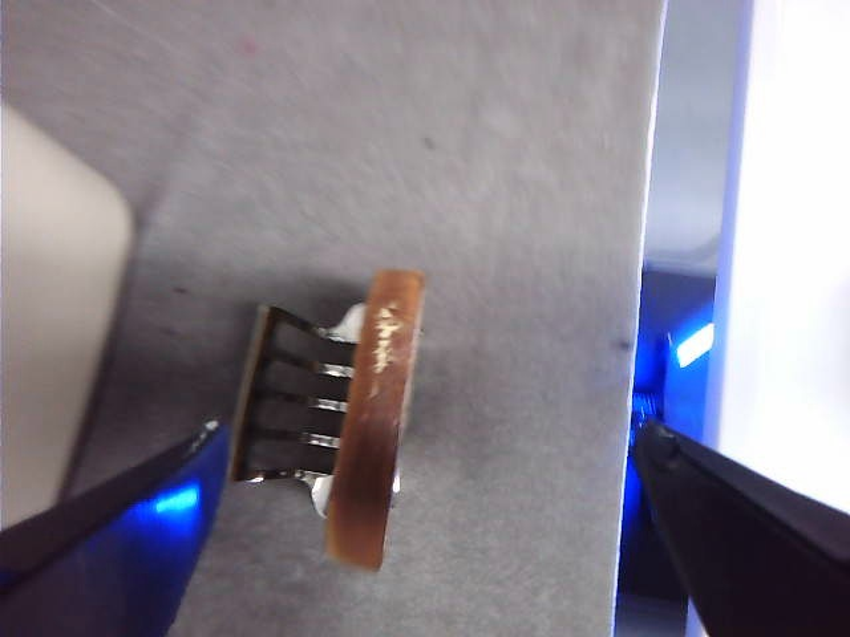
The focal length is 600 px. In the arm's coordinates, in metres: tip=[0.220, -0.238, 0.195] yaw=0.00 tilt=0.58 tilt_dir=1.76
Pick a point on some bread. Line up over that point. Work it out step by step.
Bread: at (380, 410)
Spot straight below the gripper: (480, 445)
Gap right in the image: about -0.022 m
Gap up in the image: about 0.009 m
Image right, in the arm's axes = (cos(yaw), sin(yaw)) = (cos(0.00), sin(0.00)) = (1.000, 0.000)
Image up, in the arm's axes = (-sin(yaw), cos(yaw)) = (0.000, 1.000)
Move = gap right * image right + gap up * image up = -0.022 * (1.000, 0.000) + 0.009 * (0.000, 1.000) = (-0.022, 0.009) m
New position = tip + move = (0.220, -0.238) + (-0.022, 0.009) = (0.198, -0.229) m
Distance to move = sqrt((-0.022)^2 + 0.009^2) = 0.024 m
Lined up already (within 0.02 m)? 0.024 >= 0.02, so no
